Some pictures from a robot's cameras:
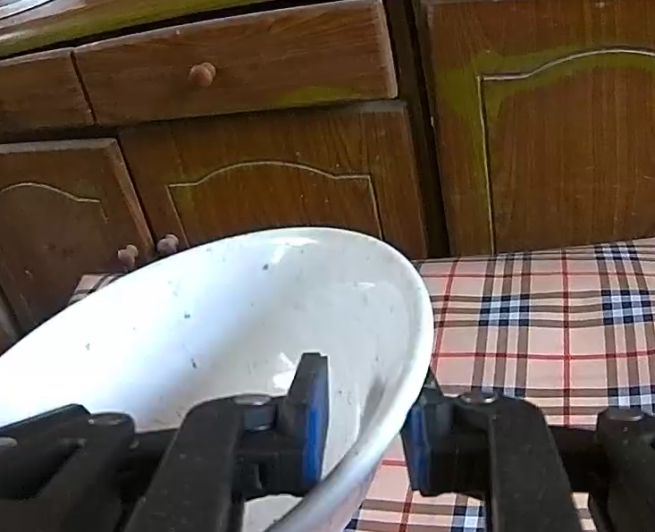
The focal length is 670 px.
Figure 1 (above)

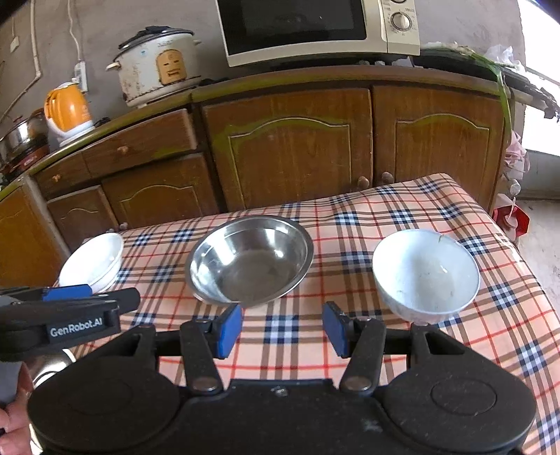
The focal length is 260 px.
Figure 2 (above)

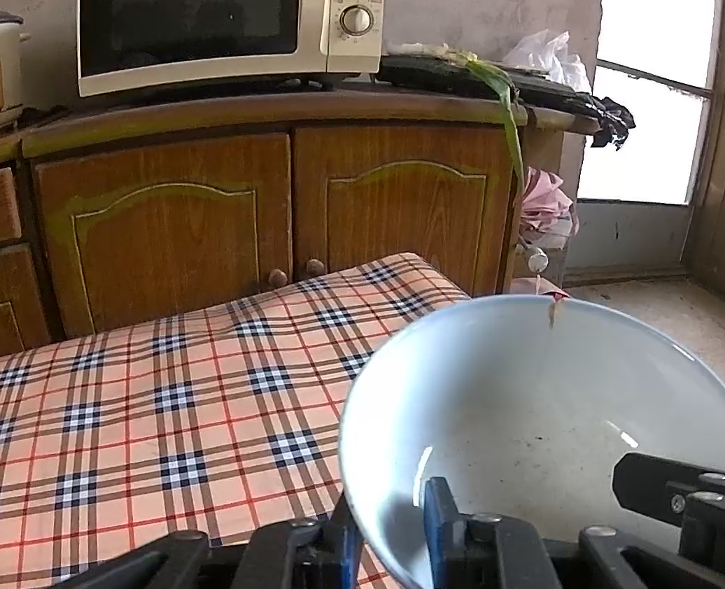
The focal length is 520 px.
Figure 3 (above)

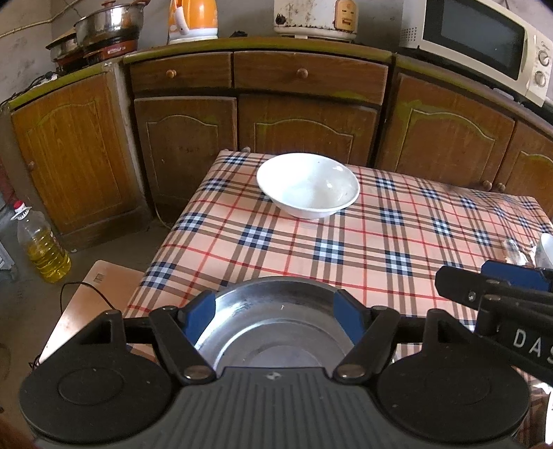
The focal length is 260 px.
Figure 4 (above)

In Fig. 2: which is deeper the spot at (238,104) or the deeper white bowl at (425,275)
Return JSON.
{"estimate": "spot at (238,104)"}
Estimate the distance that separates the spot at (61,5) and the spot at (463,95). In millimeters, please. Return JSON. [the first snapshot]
{"estimate_mm": 539}
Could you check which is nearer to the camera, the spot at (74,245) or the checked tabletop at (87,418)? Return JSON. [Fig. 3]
{"estimate": "checked tabletop at (87,418)"}
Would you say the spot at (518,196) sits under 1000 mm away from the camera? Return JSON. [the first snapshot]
{"estimate": true}
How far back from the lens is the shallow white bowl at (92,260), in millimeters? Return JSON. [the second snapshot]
{"estimate_mm": 417}
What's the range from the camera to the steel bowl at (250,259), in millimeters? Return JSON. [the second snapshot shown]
{"estimate_mm": 376}
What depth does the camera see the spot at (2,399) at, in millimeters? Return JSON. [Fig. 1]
{"estimate_mm": 177}
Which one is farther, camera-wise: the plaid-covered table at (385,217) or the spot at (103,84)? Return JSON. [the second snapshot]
{"estimate": "spot at (103,84)"}
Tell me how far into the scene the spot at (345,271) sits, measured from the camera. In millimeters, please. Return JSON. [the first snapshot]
{"estimate_mm": 176}
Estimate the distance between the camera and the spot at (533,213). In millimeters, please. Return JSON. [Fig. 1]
{"estimate_mm": 683}
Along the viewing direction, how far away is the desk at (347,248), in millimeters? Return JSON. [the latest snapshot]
{"estimate_mm": 347}
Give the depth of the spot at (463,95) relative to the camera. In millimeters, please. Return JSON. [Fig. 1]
{"estimate_mm": 627}
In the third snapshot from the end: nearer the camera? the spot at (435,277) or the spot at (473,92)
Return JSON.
{"estimate": "spot at (435,277)"}
